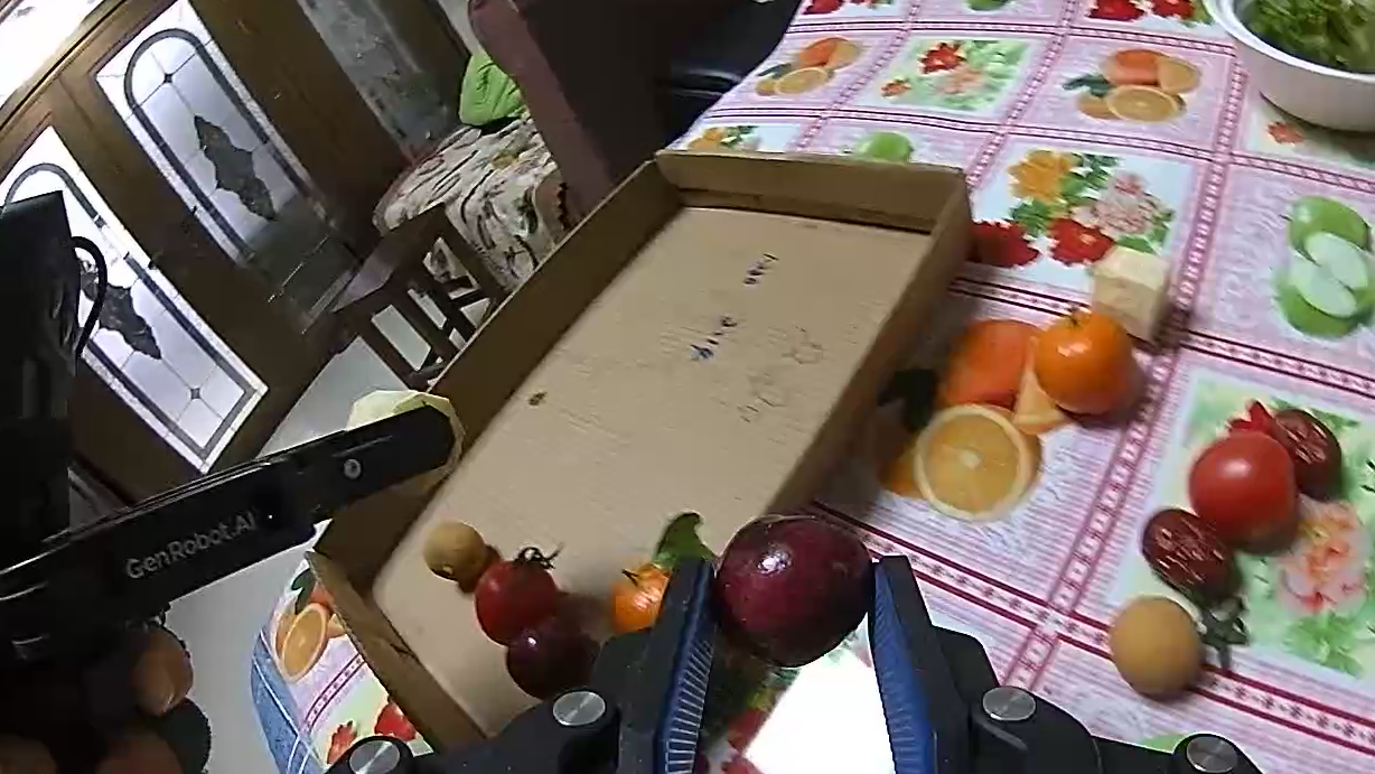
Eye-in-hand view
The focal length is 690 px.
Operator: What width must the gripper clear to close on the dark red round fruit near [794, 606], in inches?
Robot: 1.1 in
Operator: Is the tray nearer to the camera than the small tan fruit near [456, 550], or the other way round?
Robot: The small tan fruit
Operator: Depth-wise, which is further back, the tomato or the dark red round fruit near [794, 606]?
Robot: The tomato
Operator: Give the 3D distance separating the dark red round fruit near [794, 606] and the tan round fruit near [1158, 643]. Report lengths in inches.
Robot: 4.3 in
